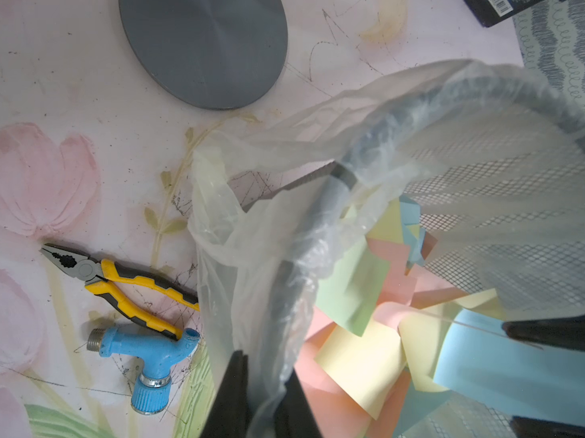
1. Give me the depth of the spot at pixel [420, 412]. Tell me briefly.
I'd estimate 9.1 inches.
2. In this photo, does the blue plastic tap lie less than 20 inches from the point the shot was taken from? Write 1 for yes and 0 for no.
1
